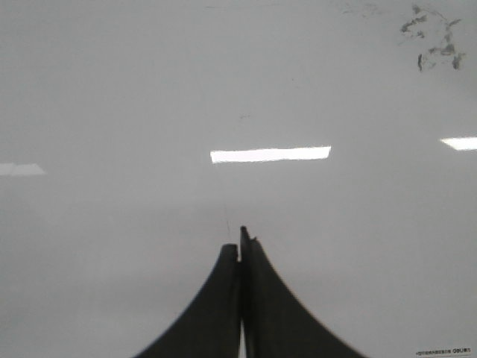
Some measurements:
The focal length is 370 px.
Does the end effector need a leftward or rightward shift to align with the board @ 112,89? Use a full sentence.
With the gripper as reference, the board @ 112,89 sits to the left.

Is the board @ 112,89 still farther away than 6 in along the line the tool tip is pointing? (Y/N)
Y.

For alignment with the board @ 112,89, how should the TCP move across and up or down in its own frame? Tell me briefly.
Go 4.4 in to the left and 0.9 in up.

